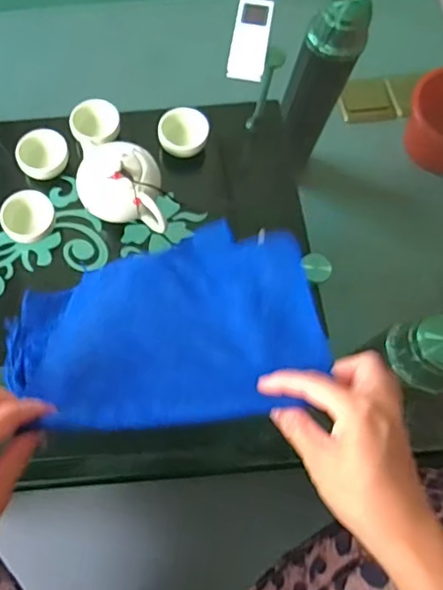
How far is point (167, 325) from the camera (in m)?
0.412
